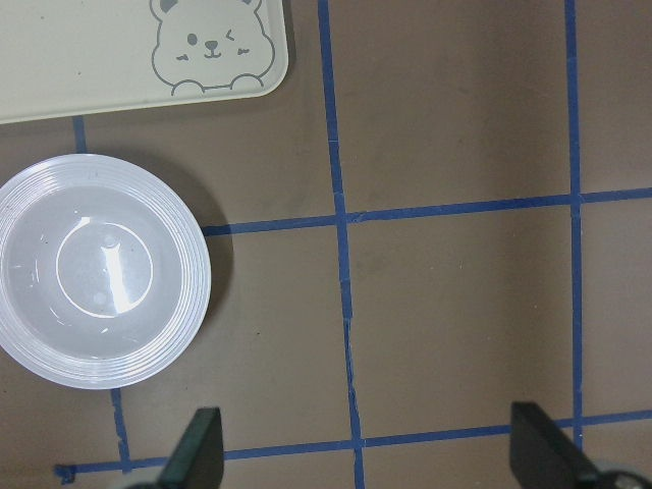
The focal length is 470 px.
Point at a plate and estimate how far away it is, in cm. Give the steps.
Location: (105, 264)
Endpoints: (105, 156), (105, 388)
Span in pixels = 388 - 156 = 232 px
True span: about 22.4 cm
Distance from the camera = focal length * true span / span in pixels = 470 * 22.4 / 232 = 45.4 cm
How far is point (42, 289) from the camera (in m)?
0.458
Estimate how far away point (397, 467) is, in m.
0.509
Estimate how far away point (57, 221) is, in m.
0.450
